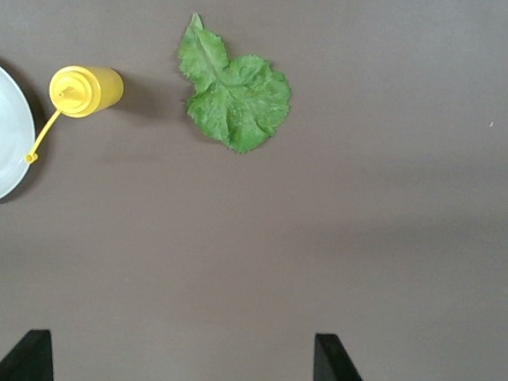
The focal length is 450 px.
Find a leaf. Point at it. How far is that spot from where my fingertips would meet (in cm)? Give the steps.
Where the fingertips would meet: pixel (187, 343), depth: about 16.4 cm
Leaf: pixel (240, 101), depth: about 54.2 cm
Forward = object depth - fingertip depth = 54.2 - 16.4 = 37.8 cm
Right of the fingertips: about 4.0 cm
Down from the fingertips: about -15.6 cm
Total distance = sqrt(forward^2 + right^2 + down^2) = sqrt(37.8^2 + 4.0^2 + (-15.6)^2) = 41.1 cm
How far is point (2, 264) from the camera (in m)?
0.610
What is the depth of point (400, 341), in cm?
62.8
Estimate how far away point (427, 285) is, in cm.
60.7
